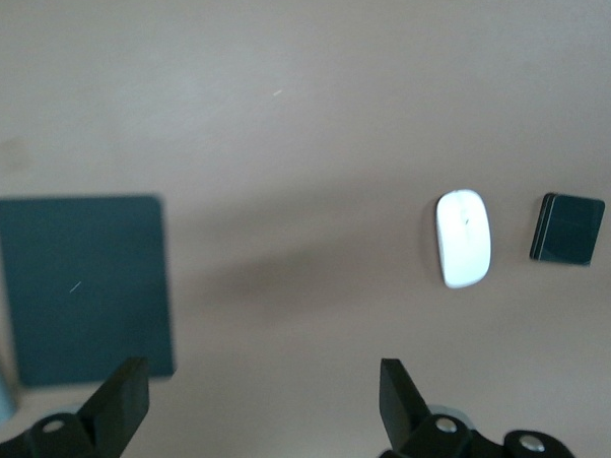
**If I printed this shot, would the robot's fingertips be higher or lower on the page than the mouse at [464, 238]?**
lower

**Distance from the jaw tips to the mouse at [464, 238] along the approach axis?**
approximately 29.3 centimeters

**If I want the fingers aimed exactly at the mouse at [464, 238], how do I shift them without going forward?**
21.2 centimeters right; 1.4 centimeters up

